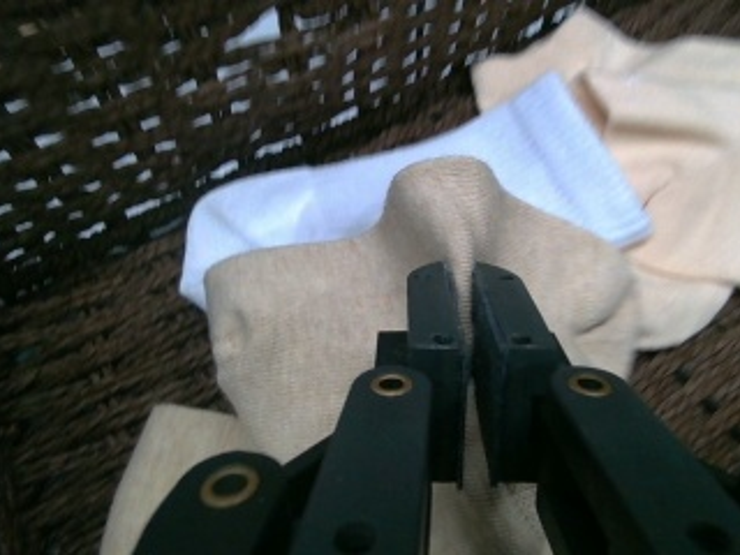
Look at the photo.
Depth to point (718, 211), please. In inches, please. 6.3 inches.
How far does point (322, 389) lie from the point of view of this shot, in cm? 11.9 centimeters.
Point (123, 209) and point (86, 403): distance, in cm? 6.7 centimeters.
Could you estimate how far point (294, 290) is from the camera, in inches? 5.4 inches.
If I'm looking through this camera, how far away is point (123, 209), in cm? 18.5 centimeters.
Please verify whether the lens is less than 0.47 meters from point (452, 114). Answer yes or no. Yes.
